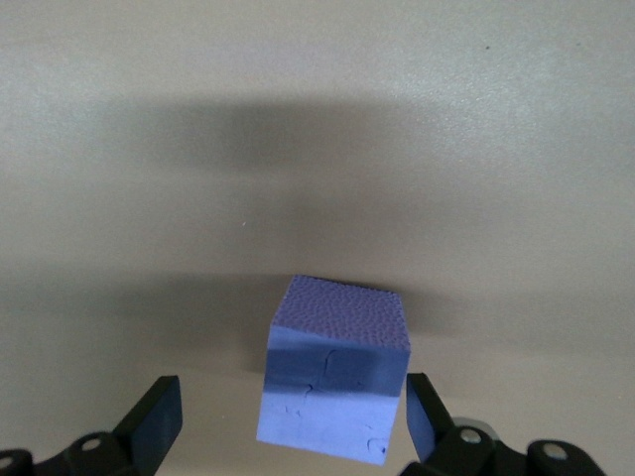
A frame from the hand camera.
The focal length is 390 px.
The three-part move needed to put the fingertips on the purple cube located at (x=336, y=369) is 1.8 cm to the right, 0.4 cm up and 0.1 cm forward.
